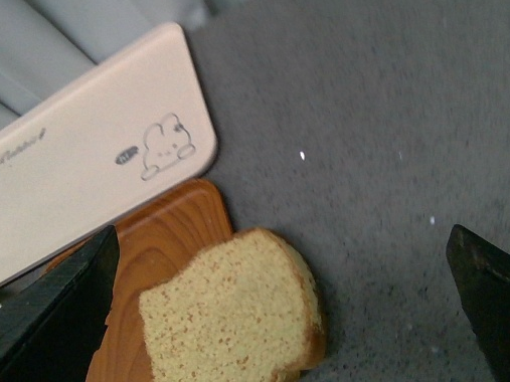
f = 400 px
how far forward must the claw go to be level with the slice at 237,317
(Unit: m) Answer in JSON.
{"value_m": 0.101}
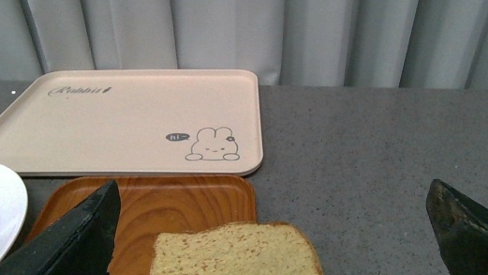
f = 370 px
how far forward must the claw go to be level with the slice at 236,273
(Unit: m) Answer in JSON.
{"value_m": 0.117}
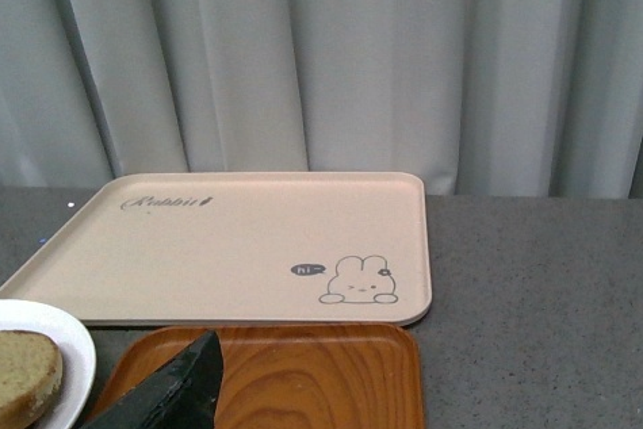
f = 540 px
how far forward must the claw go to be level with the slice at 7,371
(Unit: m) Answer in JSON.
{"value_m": 0.175}
